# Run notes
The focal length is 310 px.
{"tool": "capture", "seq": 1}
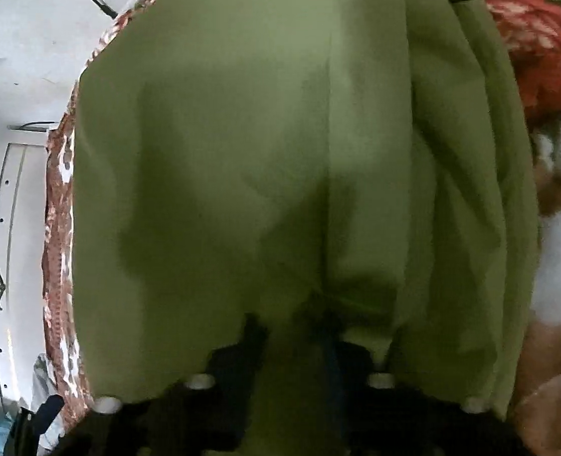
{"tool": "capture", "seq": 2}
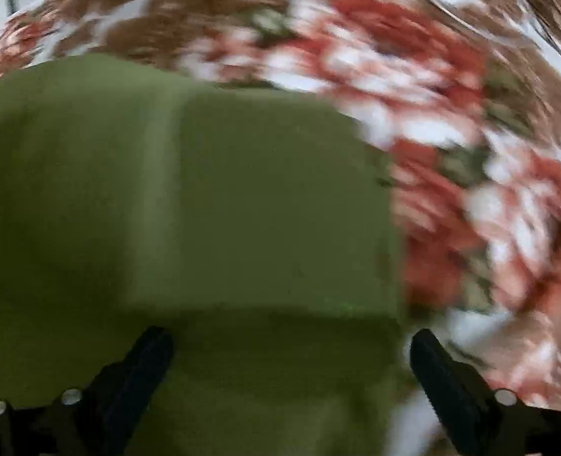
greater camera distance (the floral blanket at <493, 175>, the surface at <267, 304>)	the floral blanket at <493, 175>
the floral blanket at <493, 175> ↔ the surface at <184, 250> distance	18.8 cm
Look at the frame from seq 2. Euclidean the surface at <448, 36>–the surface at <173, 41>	23.9 cm
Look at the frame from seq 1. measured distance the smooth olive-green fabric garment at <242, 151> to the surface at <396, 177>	6.0 cm
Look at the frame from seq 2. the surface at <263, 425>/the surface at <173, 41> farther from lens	the surface at <173, 41>
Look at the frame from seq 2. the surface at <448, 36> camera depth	20.2 cm
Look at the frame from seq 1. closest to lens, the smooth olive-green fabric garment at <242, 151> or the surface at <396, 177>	the surface at <396, 177>
